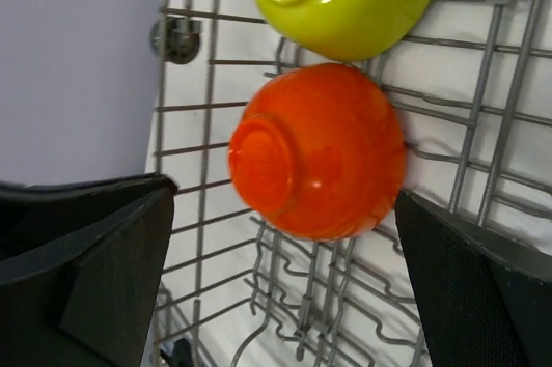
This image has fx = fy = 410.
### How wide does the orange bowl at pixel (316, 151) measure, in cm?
About 9.4 centimeters

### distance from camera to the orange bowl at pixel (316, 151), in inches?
About 7.7 inches

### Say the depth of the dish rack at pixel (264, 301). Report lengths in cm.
About 33.7 centimeters

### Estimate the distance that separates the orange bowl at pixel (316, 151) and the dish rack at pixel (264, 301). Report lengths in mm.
About 194 millimeters

